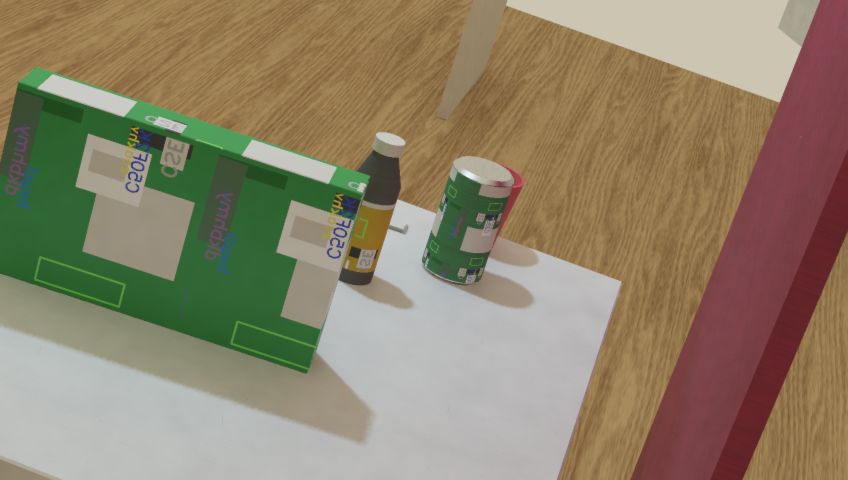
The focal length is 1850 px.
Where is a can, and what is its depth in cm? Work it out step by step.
Pixel: (467, 220)
Endpoints: (447, 281), (487, 160)
Span in pixels = sqrt((487 - 447)^2 + (281 - 160)^2) = 127 px
True span: about 13.2 cm
Distance from the camera = focal length * true span / span in pixels = 1850 * 13.2 / 127 = 192.3 cm
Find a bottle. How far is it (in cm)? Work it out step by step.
Pixel: (374, 209)
Endpoints: (361, 284), (386, 133)
Span in pixels = sqrt((386 - 361)^2 + (284 - 133)^2) = 153 px
True span: about 15.6 cm
Distance from the camera = focal length * true span / span in pixels = 1850 * 15.6 / 153 = 188.6 cm
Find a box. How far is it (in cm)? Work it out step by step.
Pixel: (173, 218)
Endpoints: (134, 317), (198, 120)
Span in pixels = sqrt((198 - 134)^2 + (317 - 120)^2) = 207 px
True span: about 18.7 cm
Distance from the camera = focal length * true span / span in pixels = 1850 * 18.7 / 207 = 167.1 cm
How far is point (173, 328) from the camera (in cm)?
164.8
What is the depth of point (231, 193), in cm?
159.5
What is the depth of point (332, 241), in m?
1.600
